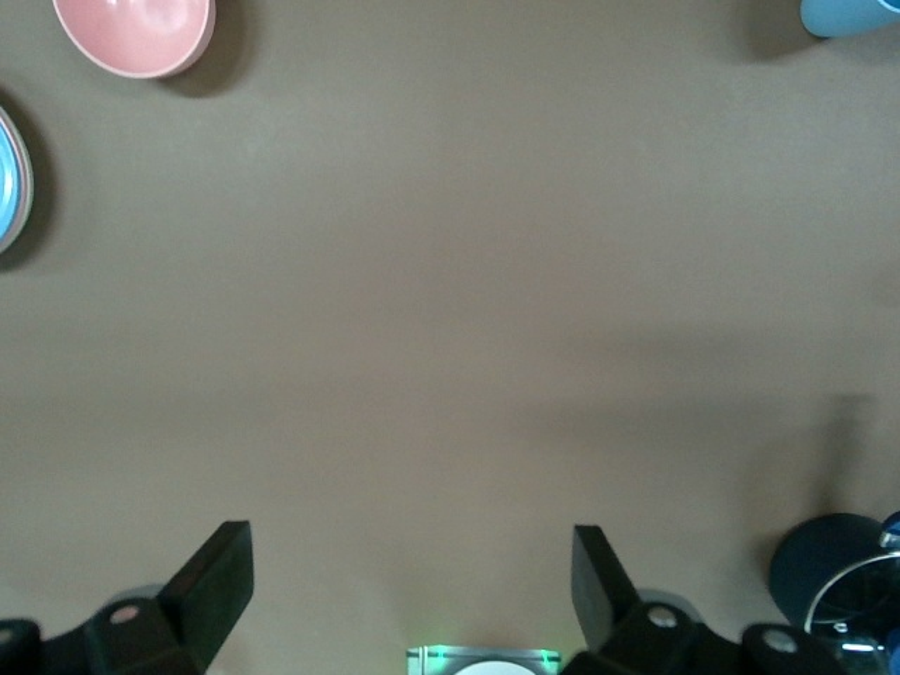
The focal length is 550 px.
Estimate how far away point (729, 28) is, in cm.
50.8
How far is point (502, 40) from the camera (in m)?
0.51
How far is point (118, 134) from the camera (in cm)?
54.0
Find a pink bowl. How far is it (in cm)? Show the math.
Location: (135, 38)
Opposite edges: (72, 39), (208, 39)
Size in the image = 208 - 72 = 136 px
Physical size ~ 12.0 cm
Depth = focal length * physical size / size in the image = 550 * 12.0 / 136 = 48.5 cm
